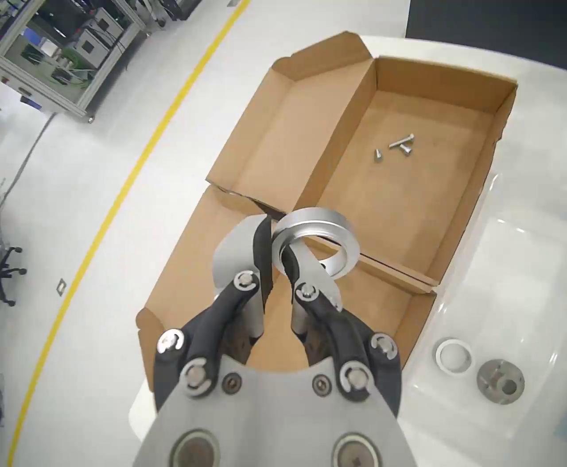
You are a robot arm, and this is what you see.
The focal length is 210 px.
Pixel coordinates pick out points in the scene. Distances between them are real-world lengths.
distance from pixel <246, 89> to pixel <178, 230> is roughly 3.6 feet
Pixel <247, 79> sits 4.9 feet from the camera.
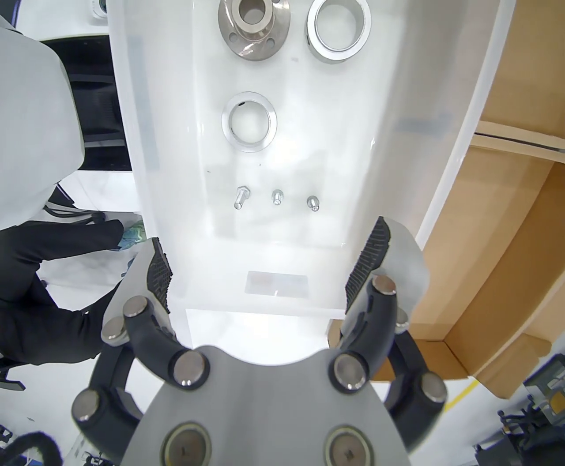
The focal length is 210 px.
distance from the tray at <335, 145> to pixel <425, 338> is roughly 1.2 feet
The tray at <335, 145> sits 0.7 feet from the camera.
